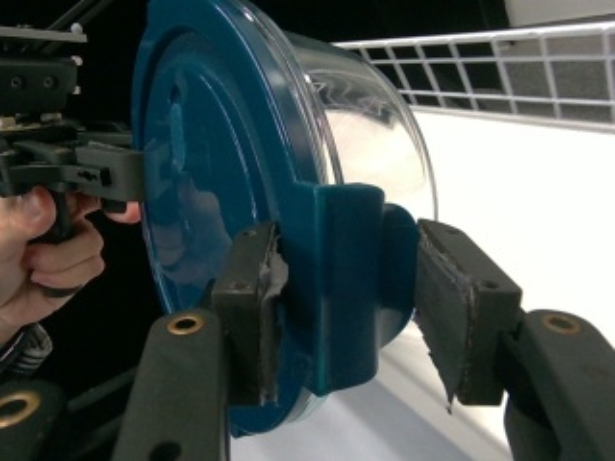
Can you estimate how far the surface at column 527, row 354 is from the surface at column 0, row 335, in cm? 36.9
Can you estimate how far the surface at column 289, row 204 is from the surface at column 164, row 173, in cm? 13.0
Can you estimate how far the surface at column 600, row 344 is from the surface at column 77, row 283, in cm? 30.6
Checking: how far is the surface at column 0, row 335 from my camera right now, in cm? 31.4
